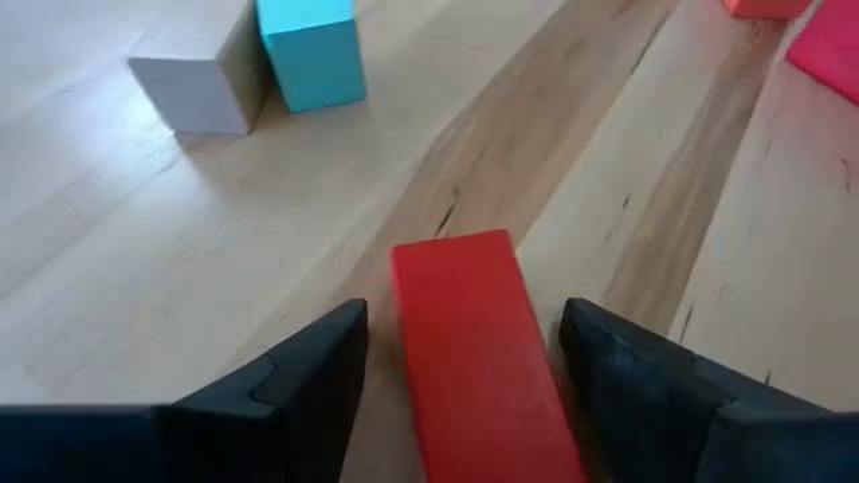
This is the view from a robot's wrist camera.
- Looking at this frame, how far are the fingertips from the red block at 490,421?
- Approx. 3.0 cm.
